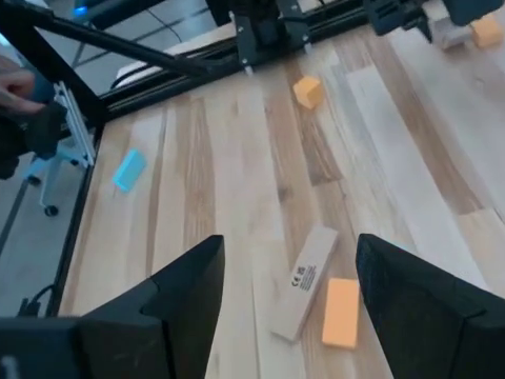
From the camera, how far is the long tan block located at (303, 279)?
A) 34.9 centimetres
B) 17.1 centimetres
A) 34.9 centimetres
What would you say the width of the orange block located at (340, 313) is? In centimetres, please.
3.1 centimetres
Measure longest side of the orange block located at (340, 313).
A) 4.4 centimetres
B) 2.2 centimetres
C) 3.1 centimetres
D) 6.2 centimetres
D) 6.2 centimetres
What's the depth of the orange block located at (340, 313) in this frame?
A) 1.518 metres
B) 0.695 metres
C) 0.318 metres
C) 0.318 metres
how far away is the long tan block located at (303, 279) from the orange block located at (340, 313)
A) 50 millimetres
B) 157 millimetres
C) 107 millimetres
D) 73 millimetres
A) 50 millimetres
